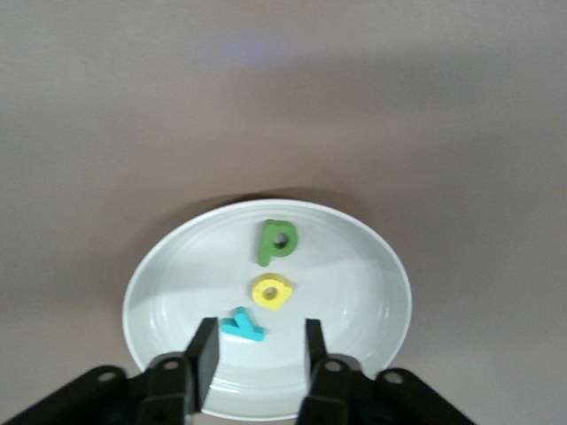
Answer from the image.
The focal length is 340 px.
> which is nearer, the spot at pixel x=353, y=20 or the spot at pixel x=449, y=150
spot at pixel x=353, y=20
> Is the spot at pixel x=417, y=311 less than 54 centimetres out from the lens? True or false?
true
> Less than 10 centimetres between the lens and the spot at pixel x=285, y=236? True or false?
false
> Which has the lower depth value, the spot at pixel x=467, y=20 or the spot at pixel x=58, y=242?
spot at pixel x=467, y=20
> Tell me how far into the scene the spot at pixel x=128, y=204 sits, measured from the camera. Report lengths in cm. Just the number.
21.8
